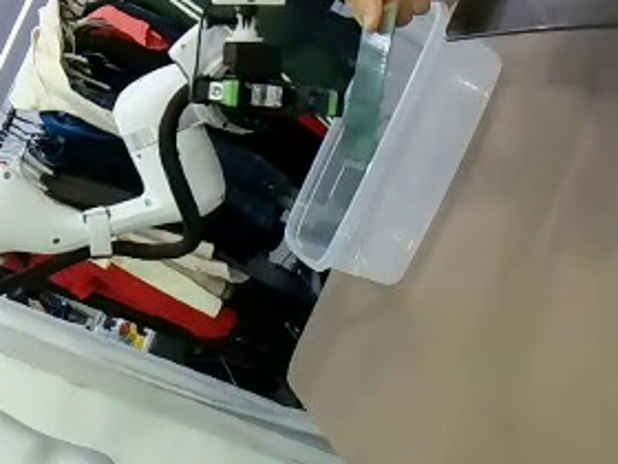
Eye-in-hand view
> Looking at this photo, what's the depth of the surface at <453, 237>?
Approx. 83.5 cm
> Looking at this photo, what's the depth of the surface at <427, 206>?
Approx. 87.9 cm
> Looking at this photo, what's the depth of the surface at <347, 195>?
Approx. 102.5 cm
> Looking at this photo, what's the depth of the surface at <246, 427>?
Approx. 210.8 cm
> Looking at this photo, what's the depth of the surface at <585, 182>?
Approx. 65.1 cm
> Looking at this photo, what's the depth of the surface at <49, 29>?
Approx. 199.8 cm
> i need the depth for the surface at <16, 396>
Approx. 188.3 cm
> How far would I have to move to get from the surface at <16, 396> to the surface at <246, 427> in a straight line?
Approx. 62.2 cm
